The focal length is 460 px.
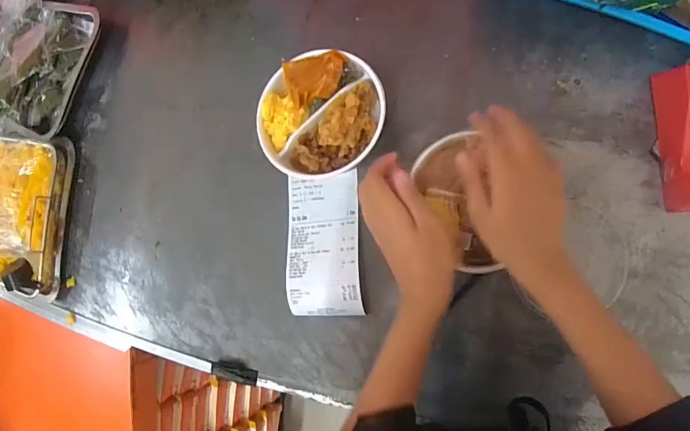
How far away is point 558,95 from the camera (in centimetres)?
46.0

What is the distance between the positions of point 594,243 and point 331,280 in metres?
0.283

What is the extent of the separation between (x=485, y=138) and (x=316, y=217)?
0.210 meters

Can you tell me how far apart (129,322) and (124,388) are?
0.094 metres

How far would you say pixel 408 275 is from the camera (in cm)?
36.9

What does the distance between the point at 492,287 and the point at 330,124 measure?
0.247m

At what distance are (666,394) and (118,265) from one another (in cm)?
64.4

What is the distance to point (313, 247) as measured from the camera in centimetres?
49.0

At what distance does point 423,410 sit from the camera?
0.453 m

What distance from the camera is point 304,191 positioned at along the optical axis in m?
0.514

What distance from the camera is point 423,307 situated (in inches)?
14.12

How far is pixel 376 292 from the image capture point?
495mm

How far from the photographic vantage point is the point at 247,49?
0.551 metres

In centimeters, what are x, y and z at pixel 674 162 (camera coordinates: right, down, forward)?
(33.9, -6.7, 39.3)

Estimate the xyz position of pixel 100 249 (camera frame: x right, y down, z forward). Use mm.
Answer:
(-353, 35, 587)

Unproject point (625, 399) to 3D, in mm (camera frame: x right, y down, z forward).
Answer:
(209, 140, 281)

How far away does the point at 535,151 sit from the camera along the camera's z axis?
1.160ft

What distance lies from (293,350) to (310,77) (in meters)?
0.295
